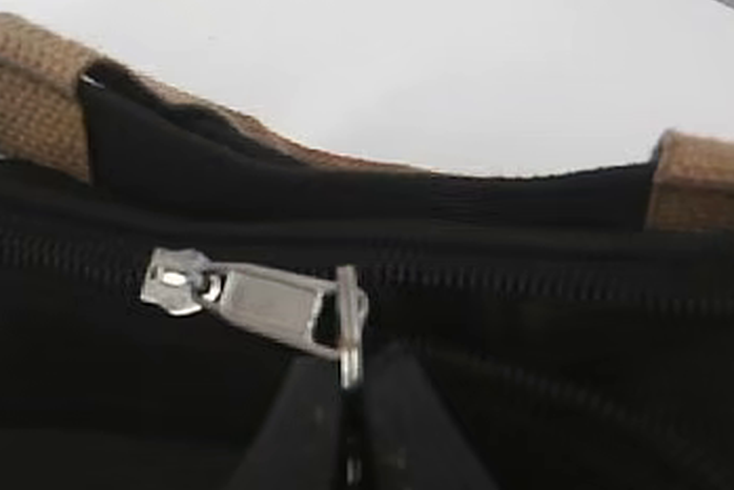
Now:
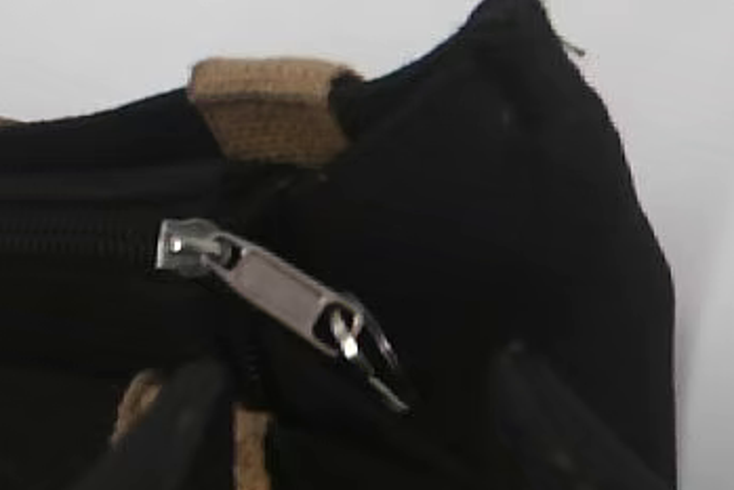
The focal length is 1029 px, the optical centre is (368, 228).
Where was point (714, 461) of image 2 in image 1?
out of view
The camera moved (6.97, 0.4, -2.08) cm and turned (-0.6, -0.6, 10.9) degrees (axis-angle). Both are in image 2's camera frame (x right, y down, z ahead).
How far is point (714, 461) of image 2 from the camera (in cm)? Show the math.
In image 1: out of view, so can't triangulate
Depth ≈ 30.2 cm
